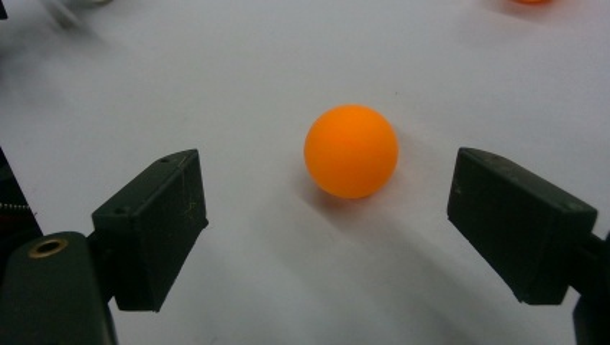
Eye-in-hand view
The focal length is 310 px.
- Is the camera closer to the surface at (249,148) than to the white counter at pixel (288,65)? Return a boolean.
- True
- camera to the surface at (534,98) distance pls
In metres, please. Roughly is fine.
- 0.15 metres
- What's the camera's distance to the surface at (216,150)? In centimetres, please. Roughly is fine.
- 18 centimetres
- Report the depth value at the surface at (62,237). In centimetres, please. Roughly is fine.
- 7 centimetres
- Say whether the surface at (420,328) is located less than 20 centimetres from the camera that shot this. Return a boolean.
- True
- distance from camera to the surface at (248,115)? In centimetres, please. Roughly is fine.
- 19 centimetres
